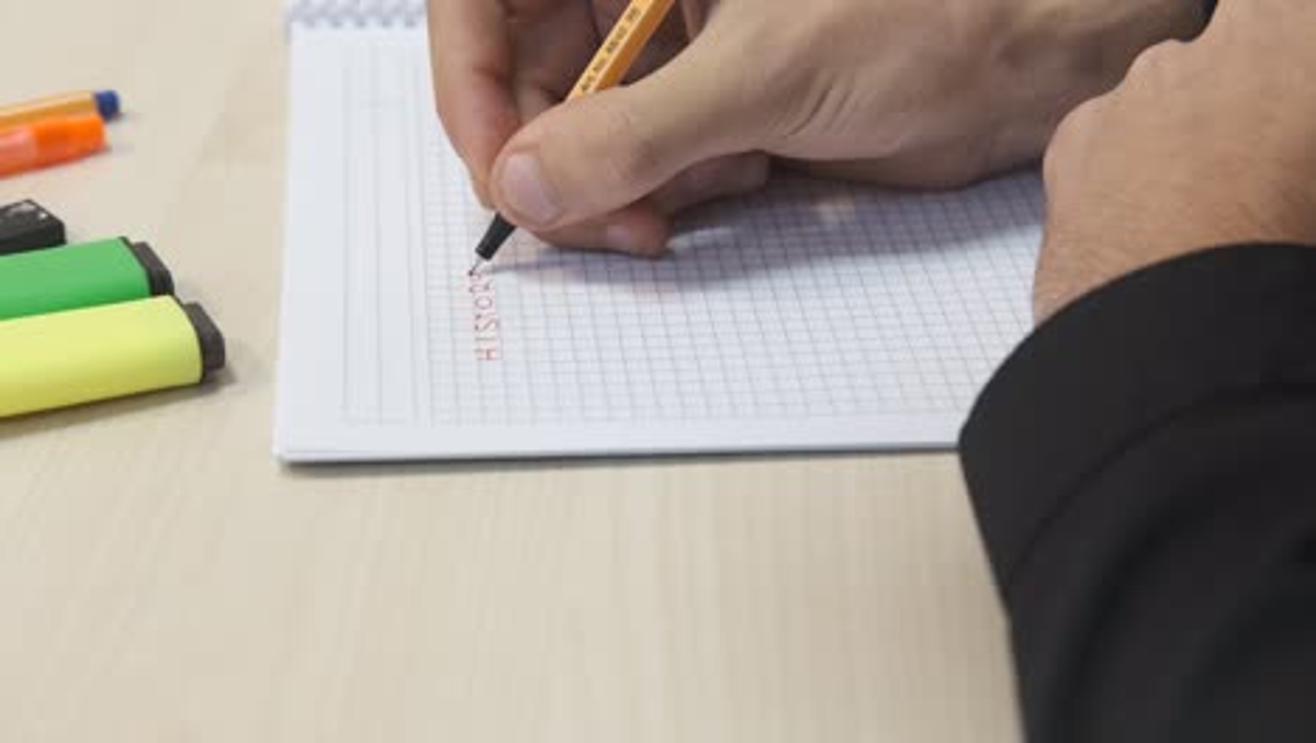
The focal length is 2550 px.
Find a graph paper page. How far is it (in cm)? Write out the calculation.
Location: (603, 322)
Endpoints: (288, 265), (1019, 339)
Apparent size = sqrt((1019 - 288)**2 + (339 - 265)**2) = 735 px
Actual size ~ 21.0 cm
Distance from the camera = focal length * actual size / apparent size = 2550 * 21.0 / 735 = 72.9 cm
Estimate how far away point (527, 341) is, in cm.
71.4
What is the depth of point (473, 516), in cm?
65.3
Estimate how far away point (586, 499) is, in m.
0.66
